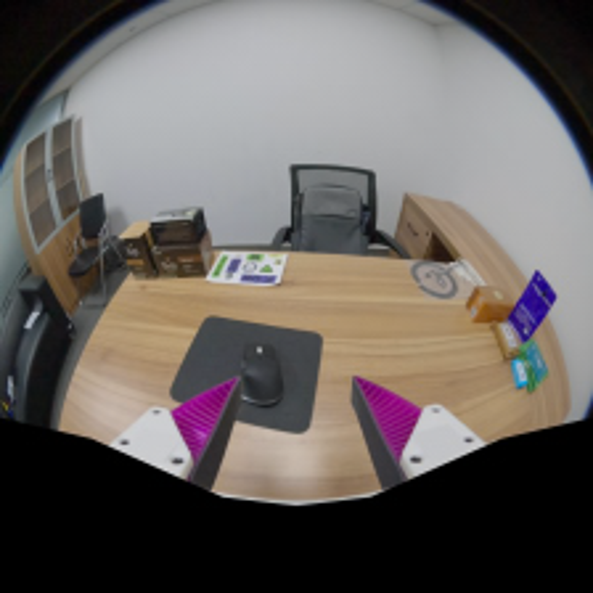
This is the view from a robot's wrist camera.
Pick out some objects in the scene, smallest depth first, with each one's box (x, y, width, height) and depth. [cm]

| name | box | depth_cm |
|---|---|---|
| black computer mouse | [241, 344, 42, 61] | 35.8 |
| black mouse pad | [169, 318, 154, 116] | 41.7 |
| brown cardboard box | [466, 286, 48, 37] | 43.2 |
| black box | [151, 206, 55, 40] | 47.9 |
| brown cardboard box | [119, 220, 40, 58] | 48.5 |
| brown cardboard box | [151, 230, 61, 48] | 54.5 |
| black mesh office chair | [273, 164, 137, 95] | 94.2 |

